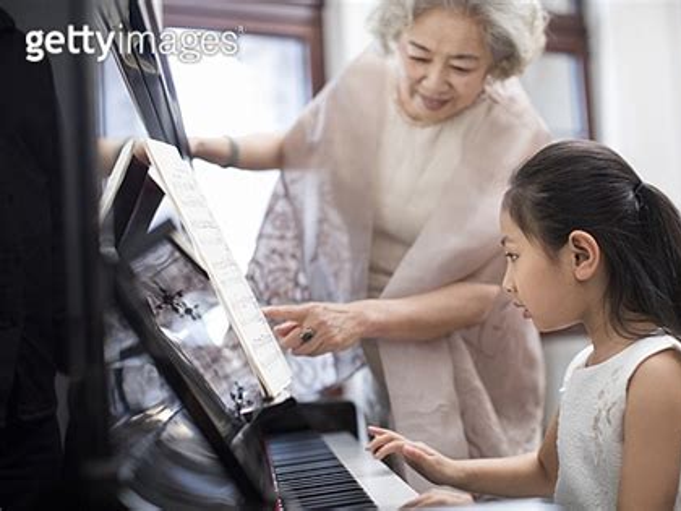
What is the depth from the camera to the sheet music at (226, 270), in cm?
90.9
